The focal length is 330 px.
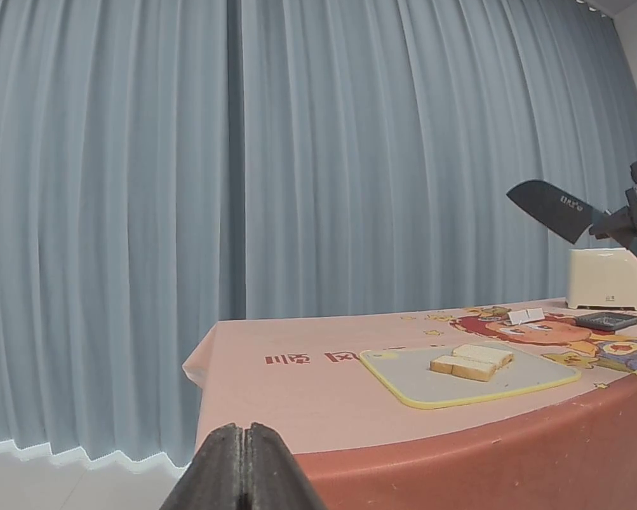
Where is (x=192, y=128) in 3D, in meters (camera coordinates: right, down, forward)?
(-0.485, -0.517, 1.207)

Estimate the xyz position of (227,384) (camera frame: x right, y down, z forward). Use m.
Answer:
(-0.104, 0.157, 0.371)

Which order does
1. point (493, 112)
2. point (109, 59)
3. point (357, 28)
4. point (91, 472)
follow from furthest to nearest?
point (493, 112) > point (357, 28) > point (109, 59) > point (91, 472)

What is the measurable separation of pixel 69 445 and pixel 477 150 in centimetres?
238.0

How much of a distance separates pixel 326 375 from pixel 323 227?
0.995m

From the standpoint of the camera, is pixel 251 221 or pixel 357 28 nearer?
pixel 251 221

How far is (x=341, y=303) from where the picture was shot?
1.369 metres

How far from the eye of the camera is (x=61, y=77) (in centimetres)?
106.6

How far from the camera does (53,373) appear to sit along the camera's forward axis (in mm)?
1052

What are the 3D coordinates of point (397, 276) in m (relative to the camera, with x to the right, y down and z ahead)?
(0.340, 0.090, 1.432)

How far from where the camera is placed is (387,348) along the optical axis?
545 mm

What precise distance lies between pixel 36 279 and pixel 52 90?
851mm

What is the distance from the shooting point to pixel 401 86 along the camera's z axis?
1.466 meters

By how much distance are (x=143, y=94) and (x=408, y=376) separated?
1.395 metres

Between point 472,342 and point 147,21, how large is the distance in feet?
5.564

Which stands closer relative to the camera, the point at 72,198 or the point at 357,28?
the point at 72,198

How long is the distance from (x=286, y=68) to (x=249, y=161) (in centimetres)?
45.9

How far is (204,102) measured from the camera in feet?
3.993

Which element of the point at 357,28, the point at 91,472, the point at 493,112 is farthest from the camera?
the point at 493,112

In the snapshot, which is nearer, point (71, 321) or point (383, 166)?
point (71, 321)

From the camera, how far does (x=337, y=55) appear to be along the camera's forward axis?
1371 mm

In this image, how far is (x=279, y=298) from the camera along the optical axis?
130.6 cm

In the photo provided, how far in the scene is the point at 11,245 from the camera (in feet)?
3.277
